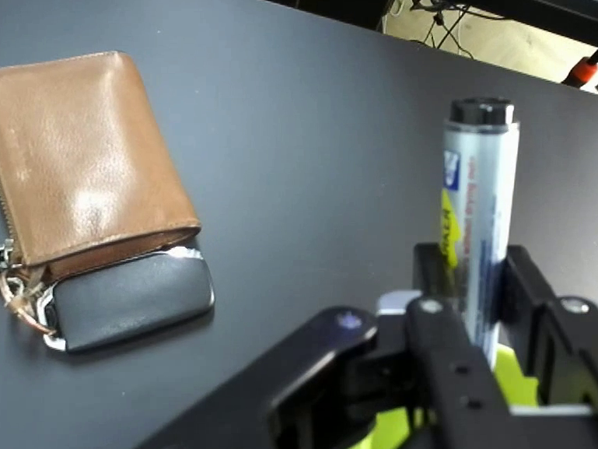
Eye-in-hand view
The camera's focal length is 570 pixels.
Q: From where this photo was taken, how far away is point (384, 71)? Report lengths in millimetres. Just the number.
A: 382
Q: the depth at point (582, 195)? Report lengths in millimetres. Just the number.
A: 369
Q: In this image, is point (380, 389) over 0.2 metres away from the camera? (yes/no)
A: no
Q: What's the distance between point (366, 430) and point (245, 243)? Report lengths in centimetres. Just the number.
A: 19.2
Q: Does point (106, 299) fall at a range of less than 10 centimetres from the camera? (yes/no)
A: no
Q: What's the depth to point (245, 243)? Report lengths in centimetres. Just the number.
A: 30.7
